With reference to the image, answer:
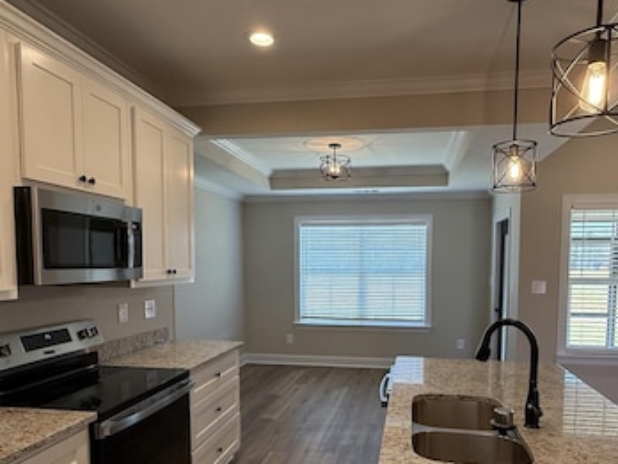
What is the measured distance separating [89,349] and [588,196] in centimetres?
418

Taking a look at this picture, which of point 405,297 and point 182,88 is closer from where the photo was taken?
point 182,88

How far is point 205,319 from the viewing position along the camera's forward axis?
5.68 m

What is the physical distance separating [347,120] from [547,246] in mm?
2264

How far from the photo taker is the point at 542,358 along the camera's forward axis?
4035 millimetres

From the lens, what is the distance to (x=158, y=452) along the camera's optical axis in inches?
88.3

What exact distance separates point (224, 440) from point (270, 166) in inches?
145

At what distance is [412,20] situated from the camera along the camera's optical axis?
2.59m

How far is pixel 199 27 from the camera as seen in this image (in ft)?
9.06

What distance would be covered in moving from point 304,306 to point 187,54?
4.50 m

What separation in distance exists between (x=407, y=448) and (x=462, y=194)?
550 centimetres

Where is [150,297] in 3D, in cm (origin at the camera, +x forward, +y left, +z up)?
(340, 112, -50)

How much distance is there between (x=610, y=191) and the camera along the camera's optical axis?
4131 mm

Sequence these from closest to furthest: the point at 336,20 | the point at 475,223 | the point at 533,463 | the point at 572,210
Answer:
the point at 533,463
the point at 336,20
the point at 572,210
the point at 475,223

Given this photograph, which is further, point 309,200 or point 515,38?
point 309,200

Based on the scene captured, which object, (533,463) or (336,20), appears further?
(336,20)

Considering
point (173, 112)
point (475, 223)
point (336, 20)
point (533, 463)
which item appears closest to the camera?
point (533, 463)

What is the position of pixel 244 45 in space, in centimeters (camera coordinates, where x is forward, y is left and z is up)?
(296, 36, 106)

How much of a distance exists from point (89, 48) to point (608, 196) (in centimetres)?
420

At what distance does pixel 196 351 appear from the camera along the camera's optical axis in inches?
124

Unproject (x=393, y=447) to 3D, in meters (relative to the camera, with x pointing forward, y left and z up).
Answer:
(1.41, -0.27, -0.70)

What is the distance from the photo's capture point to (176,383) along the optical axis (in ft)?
7.98

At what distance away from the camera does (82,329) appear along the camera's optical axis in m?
2.59
